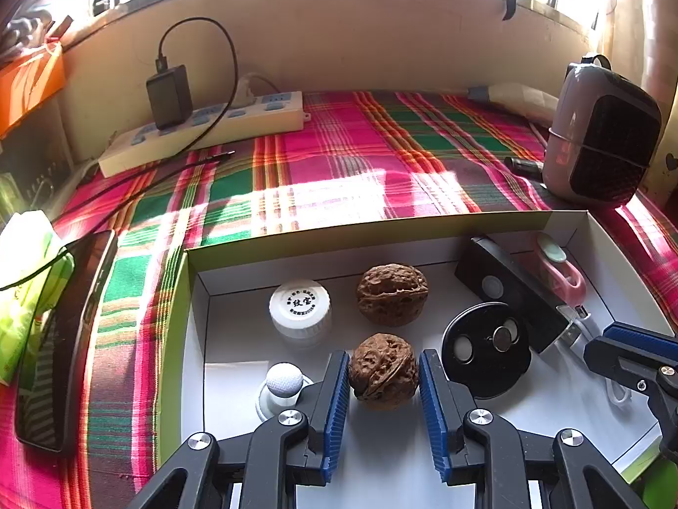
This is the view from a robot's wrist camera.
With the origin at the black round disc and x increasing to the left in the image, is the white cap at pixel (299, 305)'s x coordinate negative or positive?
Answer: positive
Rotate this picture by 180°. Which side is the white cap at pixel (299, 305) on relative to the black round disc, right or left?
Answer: right
